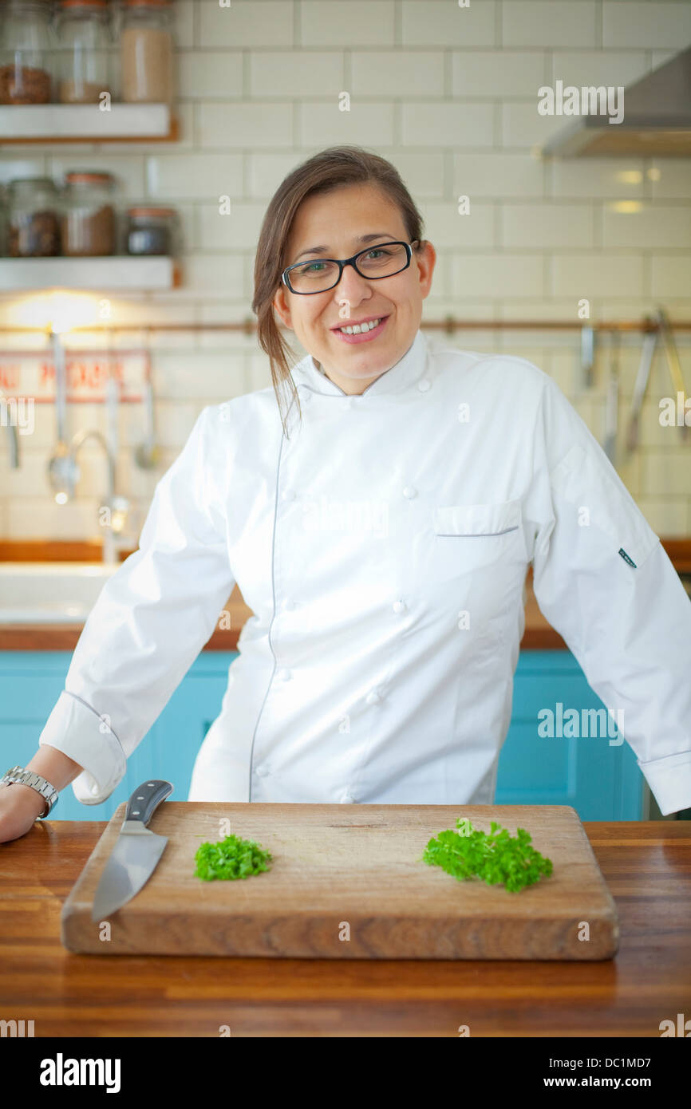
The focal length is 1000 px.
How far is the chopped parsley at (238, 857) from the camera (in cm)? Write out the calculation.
Edge pixels: (194, 859), (271, 856)
Actual size ≈ 7.2 cm
Size in the image = √((271 - 194)² + (859 - 856)²) = 77 px
Distance from the camera = focal length · actual size / size in the image = 1000 · 7.2 / 77 = 93.5 cm
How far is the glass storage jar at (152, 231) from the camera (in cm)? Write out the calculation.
Edge pixels: (126, 227), (177, 227)
Actual size ≈ 12.8 cm
Size in the image = 177 - 126 = 51 px
Distance from the camera = focal length · actual size / size in the image = 1000 · 12.8 / 51 = 251.0 cm
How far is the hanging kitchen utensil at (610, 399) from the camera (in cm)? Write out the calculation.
Edge pixels: (615, 333), (609, 459)
Actual size ≈ 34.0 cm
Size in the image = √((615 - 609)² + (459 - 333)²) = 126 px
Distance from the camera = focal length · actual size / size in the image = 1000 · 34.0 / 126 = 269.8 cm
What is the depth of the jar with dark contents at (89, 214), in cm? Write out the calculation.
Edge pixels: (89, 171), (89, 257)
Actual size ≈ 21.6 cm
Size in the image = 257 - 171 = 86 px
Distance from the camera = focal length · actual size / size in the image = 1000 · 21.6 / 86 = 251.2 cm
